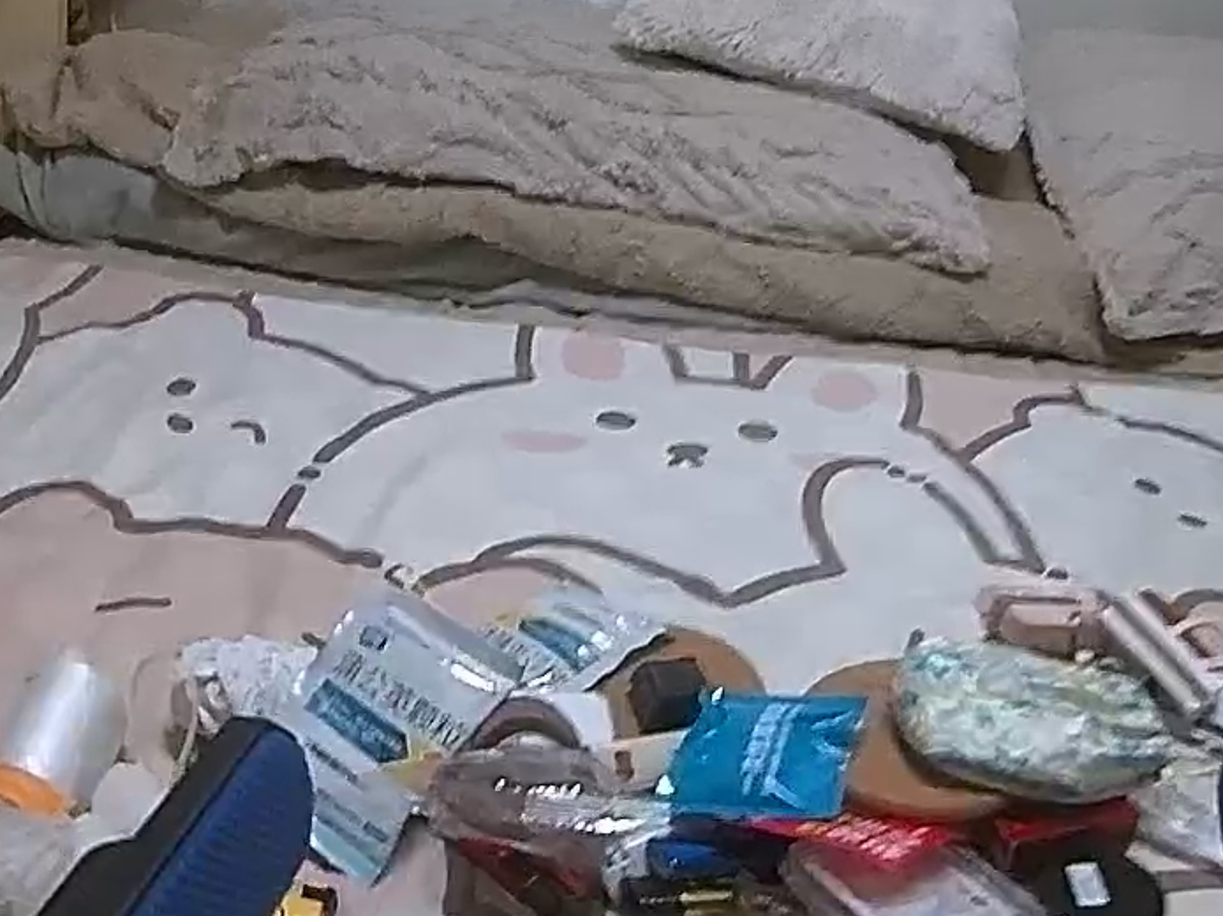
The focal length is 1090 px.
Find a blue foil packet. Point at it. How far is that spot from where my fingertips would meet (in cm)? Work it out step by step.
Where the fingertips would meet: at (755, 698), depth ≈ 13.1 cm
Blue foil packet: at (765, 751), depth ≈ 36.7 cm
Forward = object depth − fingertip depth = 36.7 − 13.1 = 23.6 cm
Right of the fingertips ≈ 0.3 cm
Down from the fingertips ≈ 8.3 cm
Total distance = √(forward² + right² + down²) = √(23.6² + 0.3² + 8.3²) = 25.0 cm
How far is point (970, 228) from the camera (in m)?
0.891
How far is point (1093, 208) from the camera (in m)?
0.952
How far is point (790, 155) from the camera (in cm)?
87.8
